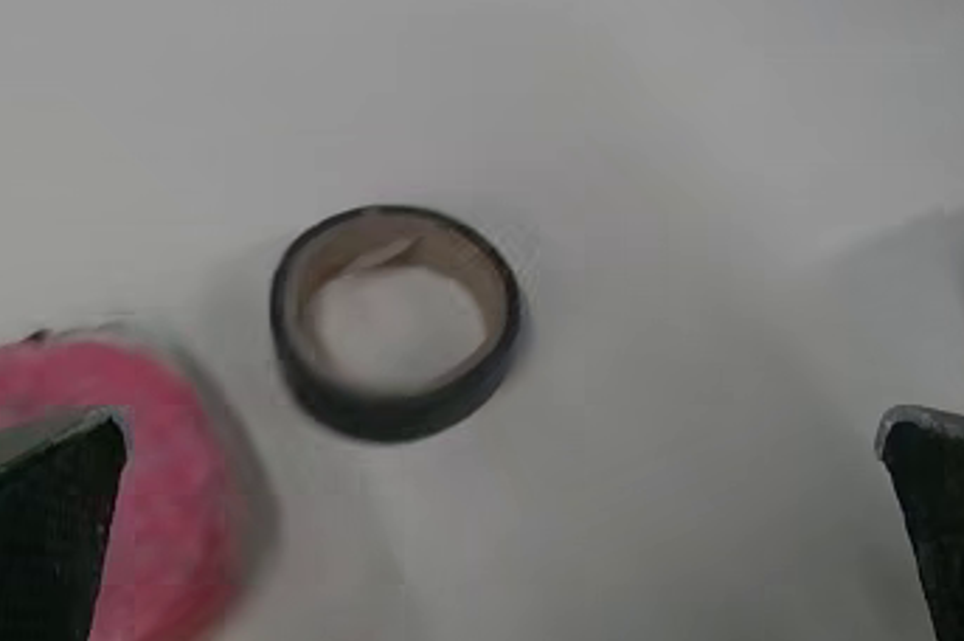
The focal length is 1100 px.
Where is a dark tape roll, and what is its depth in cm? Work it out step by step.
Pixel: (378, 234)
Edge pixels: (271, 323), (521, 323)
Apparent size = 521 - 271 = 250 px
Physical size: about 4.3 cm
Distance = focal length * physical size / apparent size = 1100 * 4.3 / 250 = 18.9 cm
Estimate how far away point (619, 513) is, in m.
0.179
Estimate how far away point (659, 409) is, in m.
0.190
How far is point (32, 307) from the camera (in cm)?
19.8
